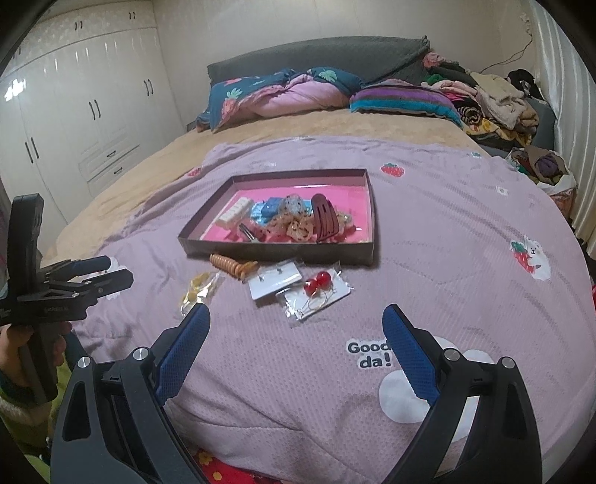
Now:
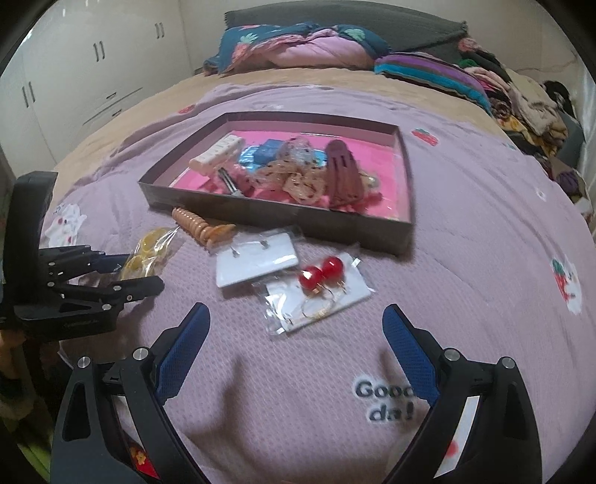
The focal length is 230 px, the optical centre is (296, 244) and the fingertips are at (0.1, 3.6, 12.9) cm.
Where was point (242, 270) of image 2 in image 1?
[267, 288]
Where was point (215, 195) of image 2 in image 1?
[239, 243]
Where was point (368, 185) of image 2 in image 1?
[344, 222]
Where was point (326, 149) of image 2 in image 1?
[312, 201]
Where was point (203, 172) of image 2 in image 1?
[227, 227]
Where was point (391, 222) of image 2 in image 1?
[361, 244]
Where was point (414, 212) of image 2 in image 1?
[378, 235]
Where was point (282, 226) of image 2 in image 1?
[289, 258]
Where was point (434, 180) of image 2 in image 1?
[397, 207]
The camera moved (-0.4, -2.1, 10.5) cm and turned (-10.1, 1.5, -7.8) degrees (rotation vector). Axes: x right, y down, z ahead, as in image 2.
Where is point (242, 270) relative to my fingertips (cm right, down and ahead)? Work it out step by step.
In image 1: (267, 288)
Lens distortion: small
Corrected for the turn = (267, 288) rotated by (10.1, -1.5, 7.8) degrees = (258, 242)
Disparity in y = 242 - 270 = -28 px
Pixels from centre = 242 - 244 = -2 px
Depth = (focal length × move down - pixels from centre × move ahead) / disparity = (230 × (-2.1) - (-2) × 10.5) / (-28) = (-483 - (-21)) / (-28) = -462 / (-28) = 16.5 cm
Right of the camera = (x - centre x) × depth / focal length = (242 - 296) × 16.5 / 230 = -3.9 cm
Down from the camera = (y - centre y) × depth / focal length = (270 - 244) × 16.5 / 230 = 1.9 cm
Offset = (right, down, depth) - fingertips = (-3.9, 1.9, 16.5) - (0.1, 3.6, 12.9) = (-4.0, -1.7, 3.6) cm
Would closing now pinch that exact spot? no
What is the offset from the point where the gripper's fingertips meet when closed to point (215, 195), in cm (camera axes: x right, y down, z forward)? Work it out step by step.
In image 1: (239, 243)
Lens distortion: too large to triangulate
Depth by eye ≈ 19.6 cm
Right of the camera ≈ -7.3 cm
Down from the camera ≈ -4.5 cm
Offset = (right, down, depth) - fingertips = (-7.3, -4.5, 19.6) - (0.1, 3.6, 12.9) = (-7.4, -8.1, 6.7) cm
Would closing now pinch that exact spot? no
